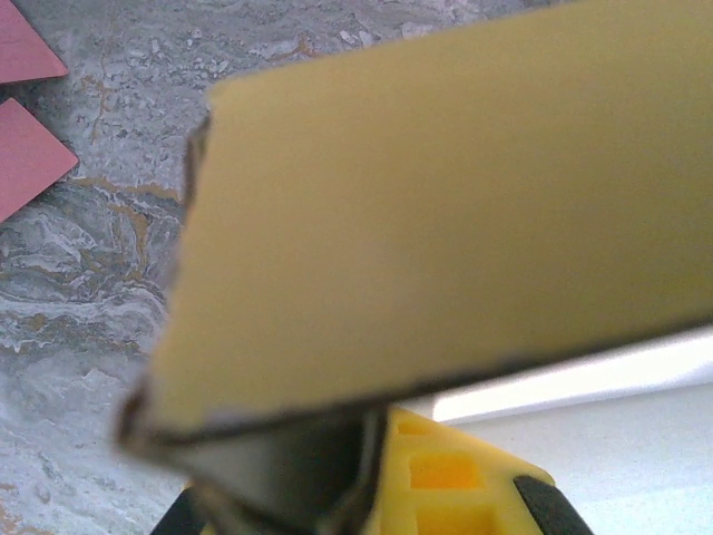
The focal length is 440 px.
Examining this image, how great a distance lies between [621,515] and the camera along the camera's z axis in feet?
0.47

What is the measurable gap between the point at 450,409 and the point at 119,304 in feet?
0.38

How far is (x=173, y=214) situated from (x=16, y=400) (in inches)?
3.45

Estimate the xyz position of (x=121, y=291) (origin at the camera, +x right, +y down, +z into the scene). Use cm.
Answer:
(-8.0, 0.8, 14.4)

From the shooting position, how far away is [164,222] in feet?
0.46

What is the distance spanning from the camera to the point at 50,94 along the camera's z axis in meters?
0.14

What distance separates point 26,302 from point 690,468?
0.23 m

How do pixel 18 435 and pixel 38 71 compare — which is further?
pixel 18 435

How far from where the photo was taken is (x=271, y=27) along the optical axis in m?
0.13

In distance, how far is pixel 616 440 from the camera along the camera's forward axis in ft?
0.47

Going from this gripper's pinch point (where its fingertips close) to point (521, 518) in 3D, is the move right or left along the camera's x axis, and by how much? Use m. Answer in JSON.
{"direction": "right", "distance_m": 0.018}

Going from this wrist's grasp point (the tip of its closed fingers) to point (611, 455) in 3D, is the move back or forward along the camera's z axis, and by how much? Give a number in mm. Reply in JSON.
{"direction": "forward", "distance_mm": 49}

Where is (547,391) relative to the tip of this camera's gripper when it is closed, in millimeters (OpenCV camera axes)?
(61, 6, 53)

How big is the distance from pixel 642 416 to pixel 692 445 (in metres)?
0.02

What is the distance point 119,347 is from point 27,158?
0.07 meters

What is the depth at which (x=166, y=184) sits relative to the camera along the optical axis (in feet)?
0.46

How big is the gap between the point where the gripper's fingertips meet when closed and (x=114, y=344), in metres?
0.10

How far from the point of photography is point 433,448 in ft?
0.23

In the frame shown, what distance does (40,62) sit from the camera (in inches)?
5.19

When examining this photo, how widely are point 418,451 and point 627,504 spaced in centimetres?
11.8

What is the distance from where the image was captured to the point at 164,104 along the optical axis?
0.14 metres

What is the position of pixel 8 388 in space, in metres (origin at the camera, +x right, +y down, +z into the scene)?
(-0.123, 0.042, 0.150)

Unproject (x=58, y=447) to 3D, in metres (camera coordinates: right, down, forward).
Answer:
(-0.106, 0.063, 0.152)

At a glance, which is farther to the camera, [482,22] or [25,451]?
[25,451]
